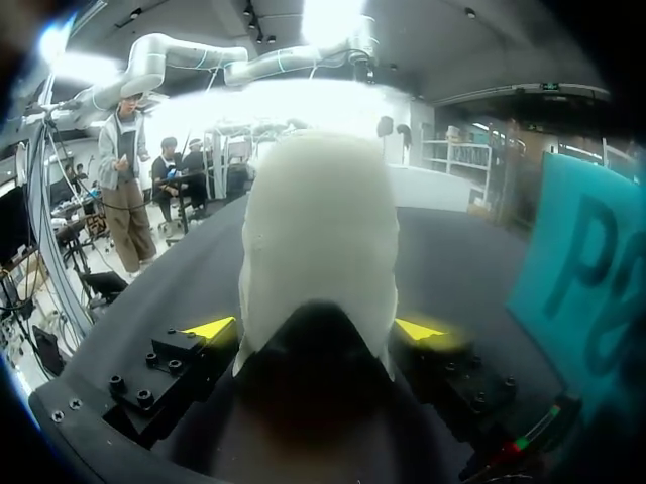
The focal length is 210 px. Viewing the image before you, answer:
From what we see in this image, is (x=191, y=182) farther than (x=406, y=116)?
No

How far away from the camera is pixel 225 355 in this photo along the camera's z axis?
0.082 meters

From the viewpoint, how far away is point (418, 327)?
8.8cm

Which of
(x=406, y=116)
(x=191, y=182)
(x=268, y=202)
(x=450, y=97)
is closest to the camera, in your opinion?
(x=268, y=202)

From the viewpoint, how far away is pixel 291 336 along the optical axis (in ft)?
0.211

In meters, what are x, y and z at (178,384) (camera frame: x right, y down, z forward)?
(-0.044, 0.045, 0.046)

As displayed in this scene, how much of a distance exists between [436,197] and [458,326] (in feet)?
1.522

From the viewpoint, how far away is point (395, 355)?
0.085 meters

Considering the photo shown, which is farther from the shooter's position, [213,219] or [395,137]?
[395,137]

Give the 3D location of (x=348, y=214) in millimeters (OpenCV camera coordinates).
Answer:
(9, -9, 61)

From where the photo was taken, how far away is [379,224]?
64mm

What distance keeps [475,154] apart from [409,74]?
2710 millimetres

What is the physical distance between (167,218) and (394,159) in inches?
185.74

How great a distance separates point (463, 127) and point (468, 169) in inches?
66.15

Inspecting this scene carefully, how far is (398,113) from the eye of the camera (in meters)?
4.060

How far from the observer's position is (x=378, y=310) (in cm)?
7.1

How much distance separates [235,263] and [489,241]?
0.425 m

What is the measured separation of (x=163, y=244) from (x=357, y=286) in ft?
8.630

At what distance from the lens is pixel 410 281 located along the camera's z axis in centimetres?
19.9

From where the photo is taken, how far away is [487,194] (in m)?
2.568

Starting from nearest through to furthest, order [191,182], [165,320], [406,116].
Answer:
[165,320], [191,182], [406,116]

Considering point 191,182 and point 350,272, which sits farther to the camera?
point 191,182

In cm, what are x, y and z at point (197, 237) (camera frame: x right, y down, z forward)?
(-18.6, -1.1, 29.8)
